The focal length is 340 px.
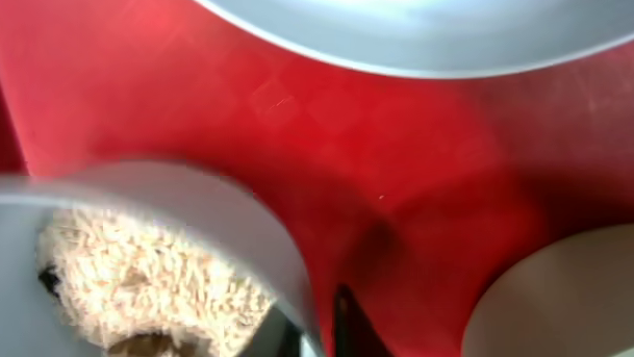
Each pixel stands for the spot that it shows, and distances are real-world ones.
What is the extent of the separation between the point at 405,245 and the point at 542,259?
0.04 metres

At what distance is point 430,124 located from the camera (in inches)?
3.94

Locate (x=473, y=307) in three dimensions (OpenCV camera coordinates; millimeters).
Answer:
(60, 49, 128)

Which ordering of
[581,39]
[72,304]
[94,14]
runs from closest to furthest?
[581,39] → [94,14] → [72,304]

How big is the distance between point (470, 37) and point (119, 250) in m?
0.12

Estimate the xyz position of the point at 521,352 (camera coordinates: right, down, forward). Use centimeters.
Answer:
(5.0, 4.3, 8.2)

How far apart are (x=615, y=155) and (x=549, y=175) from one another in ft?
0.06

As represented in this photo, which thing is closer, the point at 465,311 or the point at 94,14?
the point at 94,14

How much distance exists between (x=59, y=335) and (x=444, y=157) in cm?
14.7

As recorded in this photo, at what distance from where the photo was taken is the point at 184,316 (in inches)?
4.43

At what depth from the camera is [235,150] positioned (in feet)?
0.35

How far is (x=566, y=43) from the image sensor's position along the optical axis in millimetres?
72

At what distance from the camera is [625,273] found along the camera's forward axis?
8.2cm

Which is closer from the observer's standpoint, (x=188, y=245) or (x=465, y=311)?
(x=188, y=245)

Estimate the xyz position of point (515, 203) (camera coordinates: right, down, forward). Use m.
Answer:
(0.065, 0.008, 0.109)

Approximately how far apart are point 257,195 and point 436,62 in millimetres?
67

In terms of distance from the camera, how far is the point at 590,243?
0.330 ft

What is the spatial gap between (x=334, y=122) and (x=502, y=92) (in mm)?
49

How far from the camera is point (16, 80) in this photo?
0.10 m

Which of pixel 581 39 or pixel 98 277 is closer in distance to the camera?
pixel 581 39

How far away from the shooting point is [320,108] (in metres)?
0.10

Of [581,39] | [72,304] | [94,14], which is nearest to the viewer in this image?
[581,39]

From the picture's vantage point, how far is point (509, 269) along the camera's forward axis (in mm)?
114
